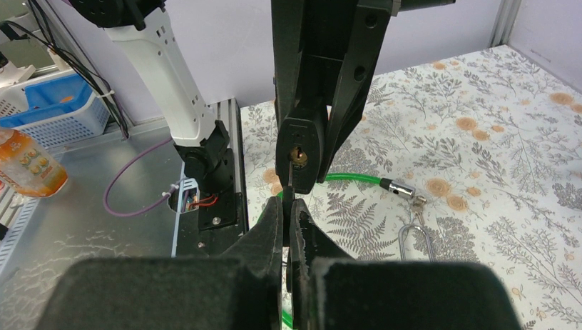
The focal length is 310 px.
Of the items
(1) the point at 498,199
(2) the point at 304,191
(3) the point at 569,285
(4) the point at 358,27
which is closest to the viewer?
(4) the point at 358,27

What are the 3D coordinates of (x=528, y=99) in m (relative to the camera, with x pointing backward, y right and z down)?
(-0.637, 0.495, -0.136)

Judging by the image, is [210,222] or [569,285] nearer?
[569,285]

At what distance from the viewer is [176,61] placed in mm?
405

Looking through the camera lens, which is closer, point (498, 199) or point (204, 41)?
point (498, 199)

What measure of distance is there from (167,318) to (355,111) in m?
0.236

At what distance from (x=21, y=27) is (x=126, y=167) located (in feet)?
1.092

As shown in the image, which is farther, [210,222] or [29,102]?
[29,102]

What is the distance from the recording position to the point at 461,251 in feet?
1.469

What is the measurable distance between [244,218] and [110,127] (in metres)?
0.542

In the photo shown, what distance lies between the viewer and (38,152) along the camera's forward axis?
64.2 cm

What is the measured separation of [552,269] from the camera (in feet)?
1.344

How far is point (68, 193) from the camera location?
2.250 ft

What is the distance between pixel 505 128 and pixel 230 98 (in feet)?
2.093

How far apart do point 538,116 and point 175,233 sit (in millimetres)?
732

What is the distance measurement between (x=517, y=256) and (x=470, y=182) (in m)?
0.138

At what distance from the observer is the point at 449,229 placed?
47.4 centimetres

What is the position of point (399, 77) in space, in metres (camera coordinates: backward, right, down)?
(-0.766, 0.270, -0.217)

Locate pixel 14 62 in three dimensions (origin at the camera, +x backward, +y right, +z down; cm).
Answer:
(-111.6, -101.2, -37.5)

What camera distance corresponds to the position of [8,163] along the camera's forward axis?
0.598m

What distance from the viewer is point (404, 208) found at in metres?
0.512

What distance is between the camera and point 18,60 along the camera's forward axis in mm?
1123

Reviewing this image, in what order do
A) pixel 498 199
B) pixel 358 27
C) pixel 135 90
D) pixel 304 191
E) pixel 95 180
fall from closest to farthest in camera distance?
pixel 358 27 < pixel 304 191 < pixel 498 199 < pixel 95 180 < pixel 135 90
